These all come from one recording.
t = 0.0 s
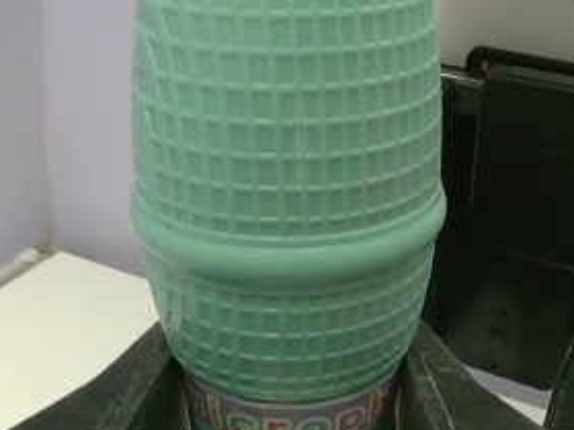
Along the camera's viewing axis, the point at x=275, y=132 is 9.8 centimeters out.
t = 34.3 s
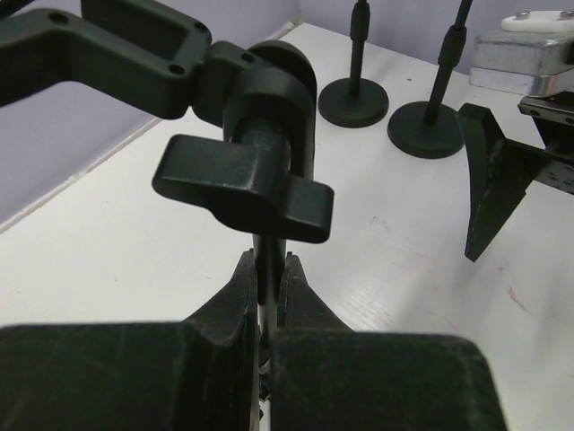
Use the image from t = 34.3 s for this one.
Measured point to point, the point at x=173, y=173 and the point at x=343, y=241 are 34.3 centimeters apart.
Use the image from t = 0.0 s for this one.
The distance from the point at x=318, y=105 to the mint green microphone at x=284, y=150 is 0.7 centimeters.
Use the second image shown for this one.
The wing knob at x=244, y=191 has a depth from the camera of 8.4 centimeters.
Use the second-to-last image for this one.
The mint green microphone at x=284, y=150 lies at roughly 9.9 centimeters from the camera.
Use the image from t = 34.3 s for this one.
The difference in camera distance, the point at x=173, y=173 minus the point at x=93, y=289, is -31.4 centimeters.
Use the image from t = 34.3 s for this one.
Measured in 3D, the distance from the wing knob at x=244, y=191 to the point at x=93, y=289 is 39.0 centimeters.
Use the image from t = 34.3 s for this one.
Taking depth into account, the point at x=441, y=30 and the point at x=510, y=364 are 53.7 centimeters apart.
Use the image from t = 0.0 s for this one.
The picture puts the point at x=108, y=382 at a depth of 11.2 centimeters.
